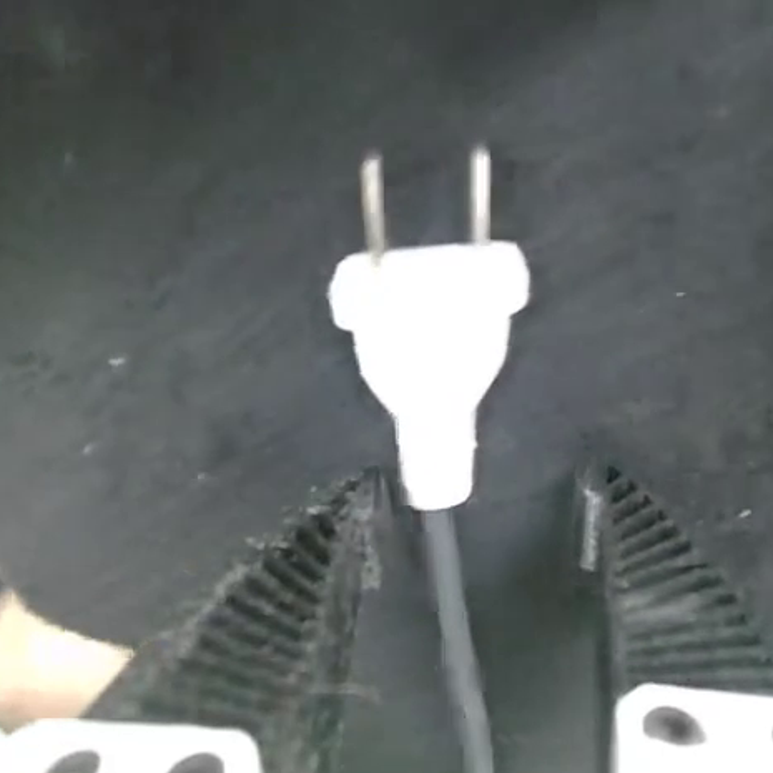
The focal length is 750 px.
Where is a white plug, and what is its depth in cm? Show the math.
Pixel: (424, 311)
Endpoints: (329, 296), (507, 344)
Size in the image = sqrt((507 - 329)^2 + (344 - 296)^2) = 184 px
Real size: about 2.6 cm
Distance from the camera = focal length * real size / size in the image = 750 * 2.6 / 184 = 10.6 cm
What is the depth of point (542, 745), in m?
0.147
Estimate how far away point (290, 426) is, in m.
0.116
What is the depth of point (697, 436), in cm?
12.0
